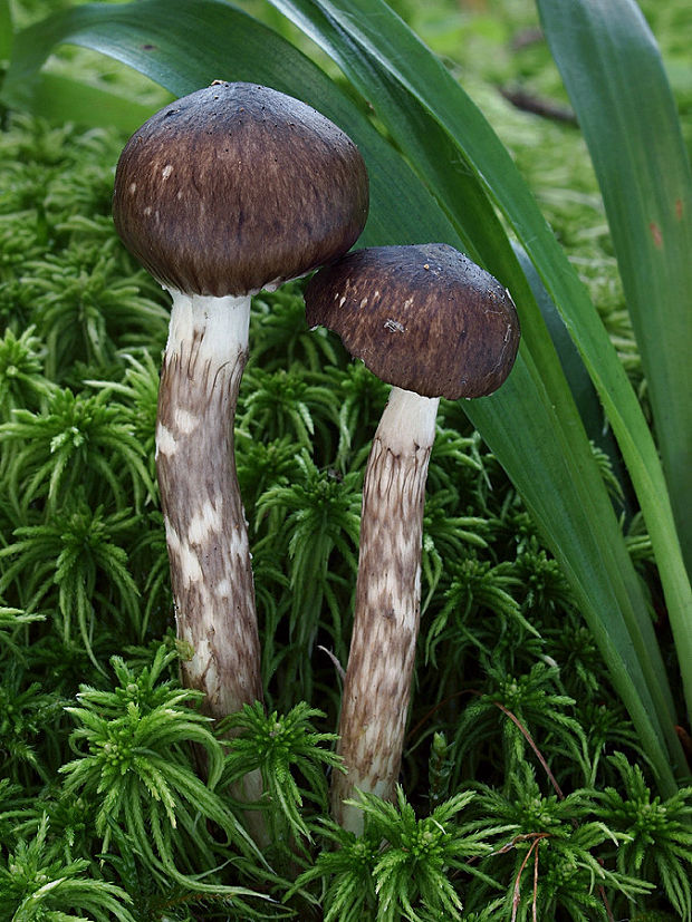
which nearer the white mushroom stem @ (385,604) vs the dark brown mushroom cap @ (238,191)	The dark brown mushroom cap
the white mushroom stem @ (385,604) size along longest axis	0.075 m
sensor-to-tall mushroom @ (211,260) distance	0.185 m
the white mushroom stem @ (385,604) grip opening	0.010 m
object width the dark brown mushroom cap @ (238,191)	0.038 m
